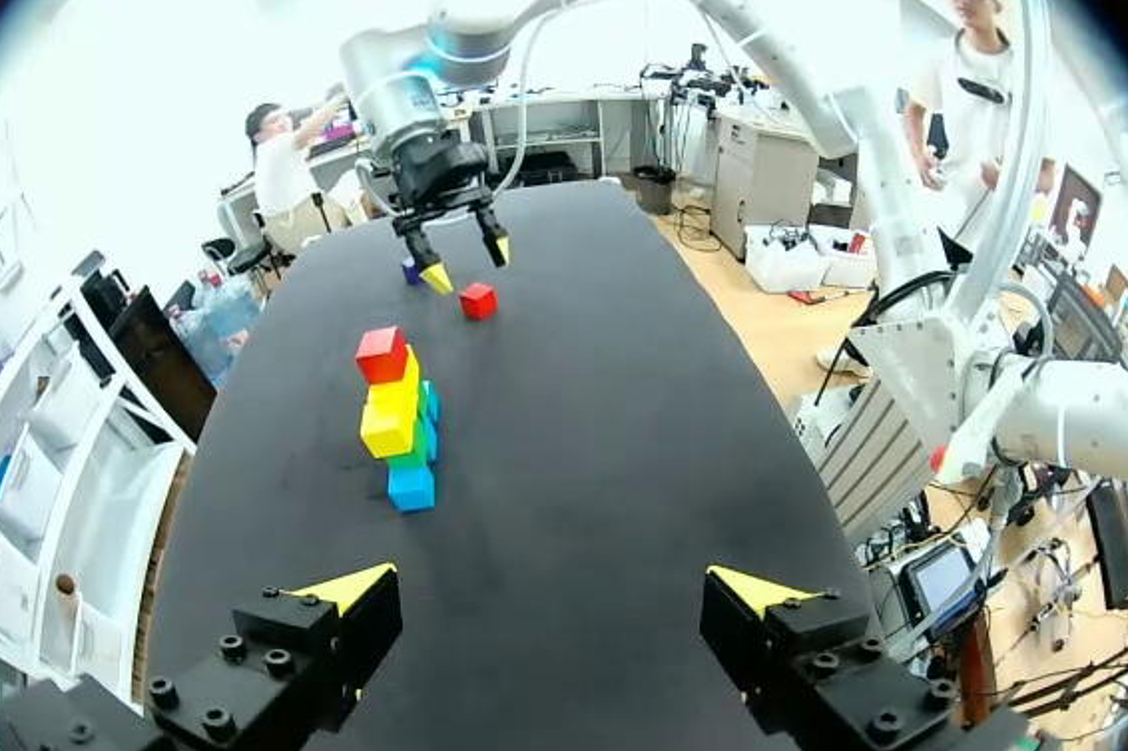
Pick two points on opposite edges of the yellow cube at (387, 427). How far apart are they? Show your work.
Actual span: about 3.9 cm
Edge pixels: (387, 403), (387, 457)
Span in the image = 457 - 403 = 54 px
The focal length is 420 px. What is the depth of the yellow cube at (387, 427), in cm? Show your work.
Distance = focal length * actual span / span in the image = 420 * 3.9 / 54 = 30.3 cm
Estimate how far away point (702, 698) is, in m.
0.22
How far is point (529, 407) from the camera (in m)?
0.40
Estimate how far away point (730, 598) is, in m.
0.09
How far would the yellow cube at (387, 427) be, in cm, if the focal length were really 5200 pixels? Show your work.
Distance = focal length * actual span / span in the image = 5200 * 3.9 / 54 = 375.6 cm
